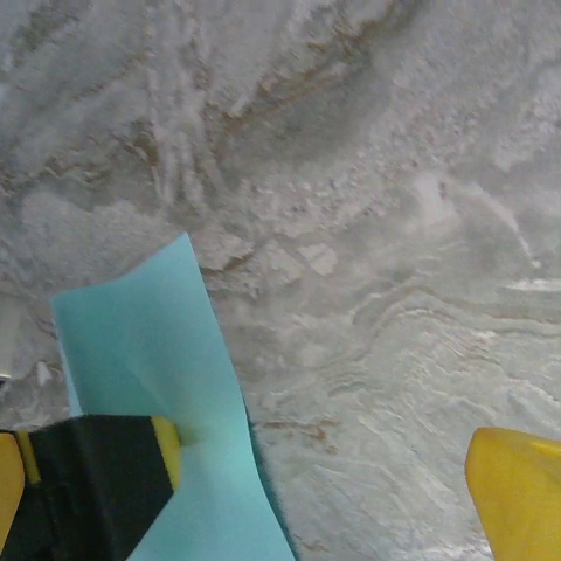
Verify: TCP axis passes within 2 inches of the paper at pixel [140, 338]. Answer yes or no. No.
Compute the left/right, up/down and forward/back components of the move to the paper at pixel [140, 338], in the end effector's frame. Left 2.2 inches / down 2.6 inches / forward 5.9 inches.
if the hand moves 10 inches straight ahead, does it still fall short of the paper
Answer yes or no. No.
